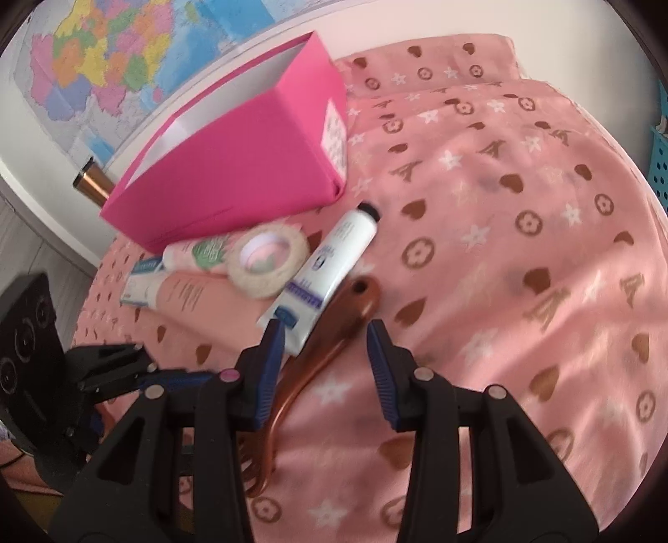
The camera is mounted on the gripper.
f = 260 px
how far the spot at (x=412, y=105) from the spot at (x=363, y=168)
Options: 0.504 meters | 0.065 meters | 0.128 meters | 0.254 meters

0.128 meters

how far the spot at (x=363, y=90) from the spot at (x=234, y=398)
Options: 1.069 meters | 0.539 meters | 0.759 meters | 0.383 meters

0.383 meters

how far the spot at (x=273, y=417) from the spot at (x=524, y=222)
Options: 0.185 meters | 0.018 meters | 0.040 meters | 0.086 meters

0.185 meters

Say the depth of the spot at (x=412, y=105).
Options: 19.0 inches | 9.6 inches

9.6 inches

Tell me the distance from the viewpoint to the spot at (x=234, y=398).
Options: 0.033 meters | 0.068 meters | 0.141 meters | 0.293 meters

0.068 meters

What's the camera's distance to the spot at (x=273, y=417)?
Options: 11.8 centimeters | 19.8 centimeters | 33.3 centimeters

11.8 centimeters

